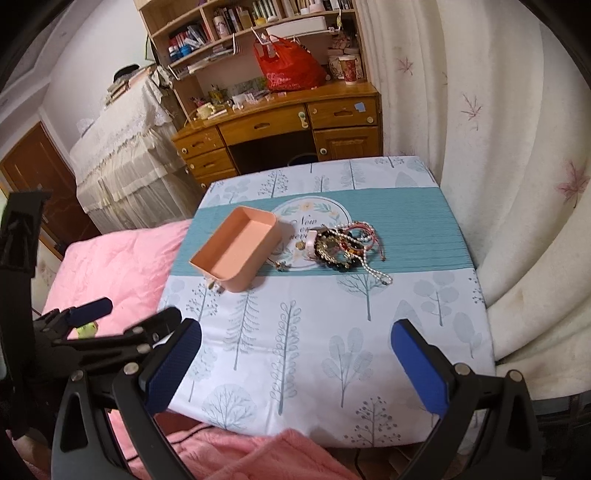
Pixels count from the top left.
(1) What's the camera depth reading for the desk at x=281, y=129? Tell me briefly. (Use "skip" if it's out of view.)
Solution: 1.02 m or so.
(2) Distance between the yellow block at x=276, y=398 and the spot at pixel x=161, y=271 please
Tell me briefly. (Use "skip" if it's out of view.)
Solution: skip
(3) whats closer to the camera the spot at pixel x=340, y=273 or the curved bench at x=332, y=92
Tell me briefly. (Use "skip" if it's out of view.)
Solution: skip
